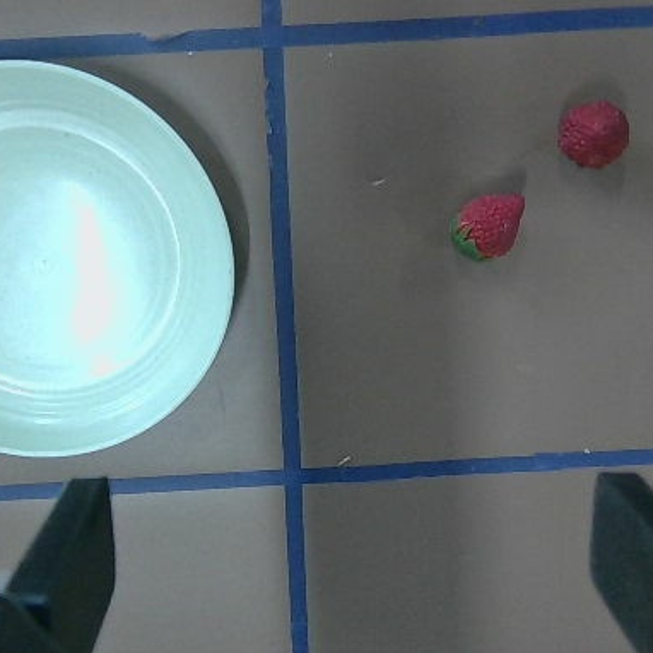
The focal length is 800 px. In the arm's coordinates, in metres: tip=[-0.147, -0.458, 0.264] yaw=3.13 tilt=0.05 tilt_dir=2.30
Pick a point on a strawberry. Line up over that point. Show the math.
Strawberry: pixel (488, 224)
Where the gripper would land: (308, 246)
Error right in the image ≈ 0.087 m
Error up in the image ≈ 0.015 m
Image right, in the arm's axes = (cos(yaw), sin(yaw)) = (cos(3.13), sin(3.13)) = (-1.000, 0.012)
Image up, in the arm's axes = (-sin(yaw), cos(yaw)) = (-0.012, -1.000)
Move = error right × image right + error up × image up = 0.087 × (-1.000, 0.012) + 0.015 × (-0.012, -1.000) = (-0.087, -0.014) m
New position = tip + move = (-0.147, -0.458) + (-0.087, -0.014) = (-0.234, -0.472) m
Length of the move = √((-0.087)² + (-0.014)²) = 0.088 m
Lined up to begin with (within 0.02 m)? 0.088 ≥ 0.02, so no
